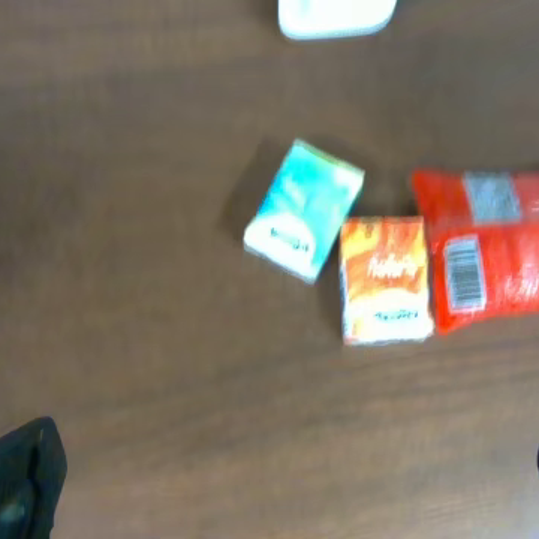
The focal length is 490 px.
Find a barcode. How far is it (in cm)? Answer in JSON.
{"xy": [461, 252], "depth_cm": 30.4}
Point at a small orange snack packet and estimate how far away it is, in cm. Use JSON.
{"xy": [385, 291], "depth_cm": 29.7}
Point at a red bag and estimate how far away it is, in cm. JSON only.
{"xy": [532, 231], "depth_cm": 30.8}
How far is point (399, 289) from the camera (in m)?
0.298
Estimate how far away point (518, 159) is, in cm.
36.7
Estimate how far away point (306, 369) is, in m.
0.310
